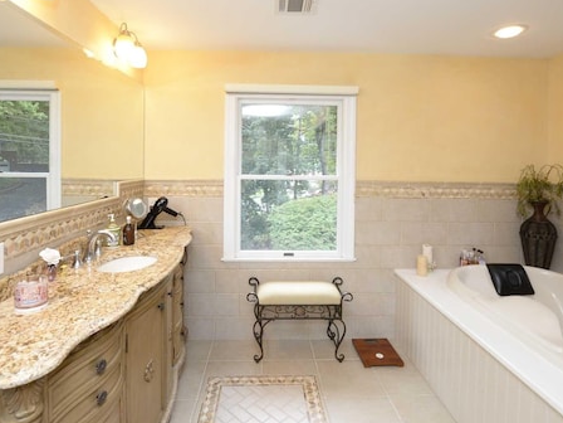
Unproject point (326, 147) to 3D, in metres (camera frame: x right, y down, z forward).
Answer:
(0.39, -0.55, 3.03)

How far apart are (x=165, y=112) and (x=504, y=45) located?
2.75 m

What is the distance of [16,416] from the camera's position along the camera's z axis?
994 mm

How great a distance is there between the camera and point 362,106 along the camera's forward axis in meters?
2.91

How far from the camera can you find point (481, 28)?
234cm

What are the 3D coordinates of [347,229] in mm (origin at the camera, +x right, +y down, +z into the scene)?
(572, 151, 3029)

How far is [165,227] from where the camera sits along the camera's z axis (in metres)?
2.97

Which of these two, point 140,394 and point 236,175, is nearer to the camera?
point 140,394

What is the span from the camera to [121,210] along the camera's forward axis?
8.62ft

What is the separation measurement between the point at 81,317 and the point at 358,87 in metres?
2.50

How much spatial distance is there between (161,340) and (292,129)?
1884 millimetres

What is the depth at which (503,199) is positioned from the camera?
2.99 meters

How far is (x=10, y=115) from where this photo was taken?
5.24ft

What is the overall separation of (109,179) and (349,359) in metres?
2.19

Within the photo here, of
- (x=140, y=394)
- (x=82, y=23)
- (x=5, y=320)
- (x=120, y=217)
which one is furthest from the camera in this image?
(x=120, y=217)

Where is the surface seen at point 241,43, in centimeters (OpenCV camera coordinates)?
(-30, -130, 271)

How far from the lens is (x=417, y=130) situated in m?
2.94

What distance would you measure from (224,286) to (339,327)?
1044 millimetres

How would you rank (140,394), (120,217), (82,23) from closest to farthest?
(140,394), (82,23), (120,217)

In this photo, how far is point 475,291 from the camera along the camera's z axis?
2.52 m

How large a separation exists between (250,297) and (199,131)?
4.73ft

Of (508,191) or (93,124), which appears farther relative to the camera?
(508,191)

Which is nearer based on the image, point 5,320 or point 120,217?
point 5,320
